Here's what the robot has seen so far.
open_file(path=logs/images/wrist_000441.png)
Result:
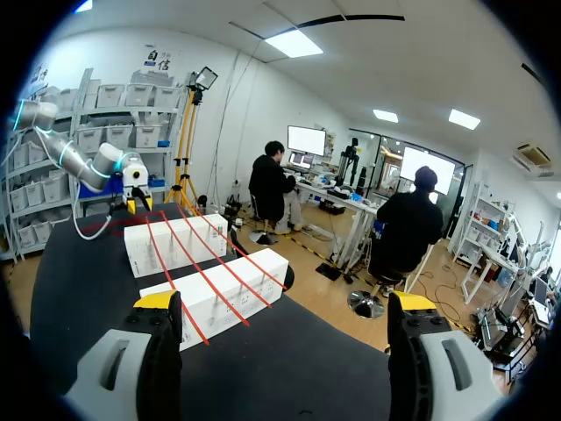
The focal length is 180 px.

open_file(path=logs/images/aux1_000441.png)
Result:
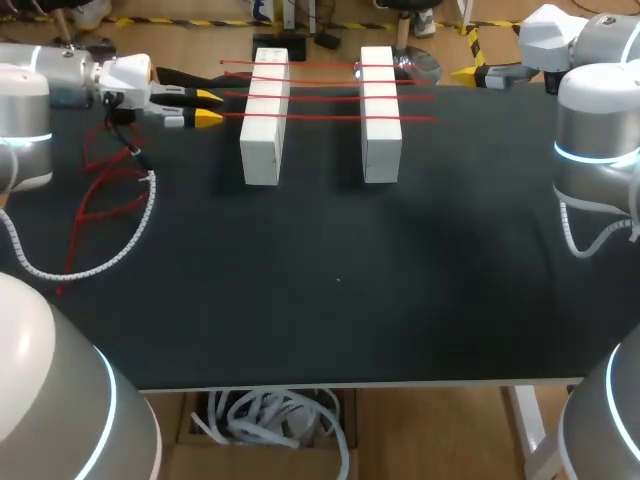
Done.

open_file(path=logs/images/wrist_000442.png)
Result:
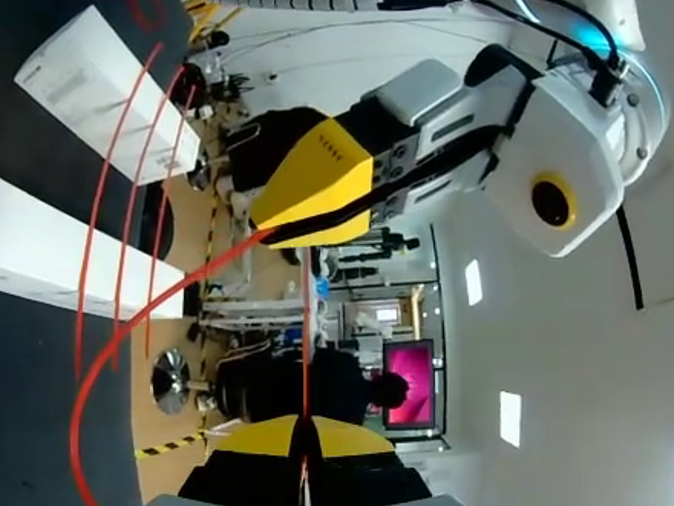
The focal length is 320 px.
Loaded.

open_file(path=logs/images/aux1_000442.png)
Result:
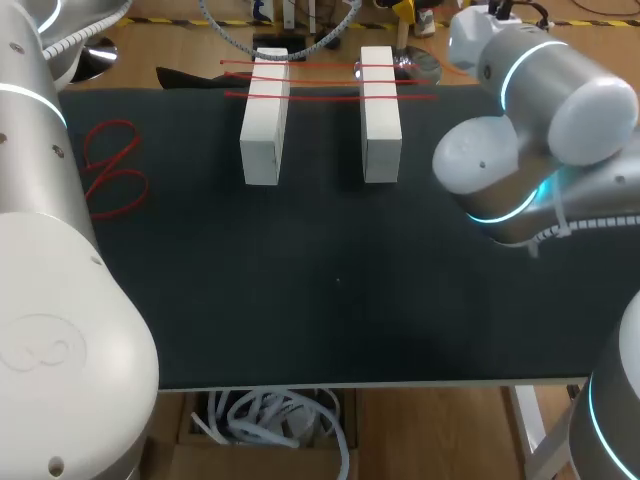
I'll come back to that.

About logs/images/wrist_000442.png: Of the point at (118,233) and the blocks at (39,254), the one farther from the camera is the point at (118,233).
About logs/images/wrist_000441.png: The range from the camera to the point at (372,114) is 12.6 feet.
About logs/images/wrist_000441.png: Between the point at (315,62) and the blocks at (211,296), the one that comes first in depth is the blocks at (211,296).
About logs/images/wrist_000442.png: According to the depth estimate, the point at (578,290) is 6.2 feet from the camera.
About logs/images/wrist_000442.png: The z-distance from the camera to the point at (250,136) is 5.7 feet.
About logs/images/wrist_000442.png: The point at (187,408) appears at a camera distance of 5.2 feet.
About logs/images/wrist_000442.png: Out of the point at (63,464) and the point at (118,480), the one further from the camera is the point at (118,480).
